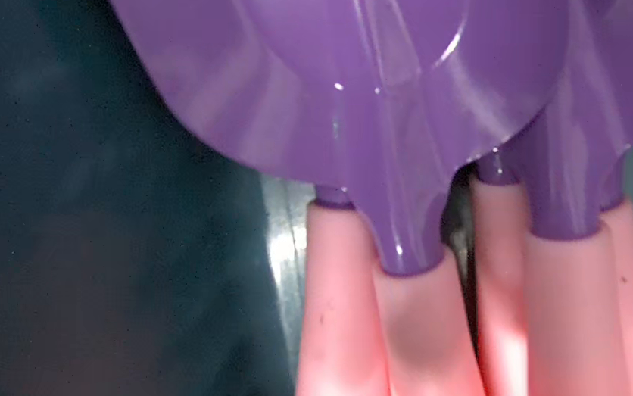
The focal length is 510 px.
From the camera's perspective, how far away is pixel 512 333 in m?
0.101

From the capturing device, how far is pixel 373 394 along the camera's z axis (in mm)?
102

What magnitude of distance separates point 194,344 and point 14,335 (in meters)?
0.042

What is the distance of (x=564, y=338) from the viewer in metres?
0.086

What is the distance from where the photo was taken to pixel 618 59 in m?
0.075

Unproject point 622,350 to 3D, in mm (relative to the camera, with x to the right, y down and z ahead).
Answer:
(56, 27, 86)

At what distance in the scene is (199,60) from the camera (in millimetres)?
88

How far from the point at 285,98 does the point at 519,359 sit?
67mm

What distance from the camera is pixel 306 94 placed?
8.7cm

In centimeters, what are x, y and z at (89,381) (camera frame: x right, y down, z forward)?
(-3.2, 2.5, 9.2)

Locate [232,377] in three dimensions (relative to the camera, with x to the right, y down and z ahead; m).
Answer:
(-0.017, 0.038, 0.131)

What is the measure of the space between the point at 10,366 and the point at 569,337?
0.082 meters

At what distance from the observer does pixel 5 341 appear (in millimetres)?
79

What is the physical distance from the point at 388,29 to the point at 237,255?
0.226 ft

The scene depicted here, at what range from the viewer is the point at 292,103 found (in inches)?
3.49

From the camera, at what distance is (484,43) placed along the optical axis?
0.247 feet
